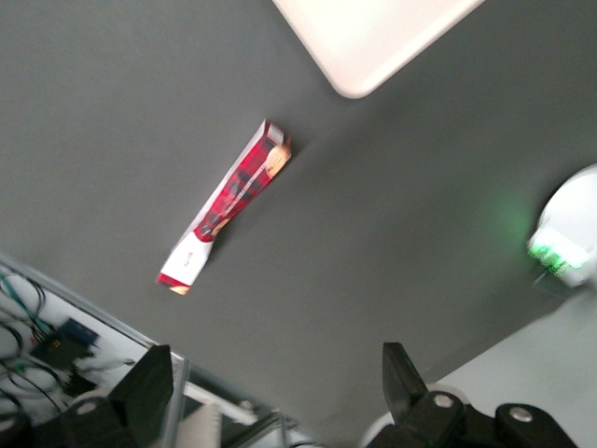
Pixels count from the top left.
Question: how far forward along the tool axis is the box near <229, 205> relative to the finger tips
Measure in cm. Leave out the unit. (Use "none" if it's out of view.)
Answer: 30.7

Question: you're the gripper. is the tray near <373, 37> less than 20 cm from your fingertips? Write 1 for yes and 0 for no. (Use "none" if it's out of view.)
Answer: 0

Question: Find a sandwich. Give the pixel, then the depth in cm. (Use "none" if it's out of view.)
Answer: none

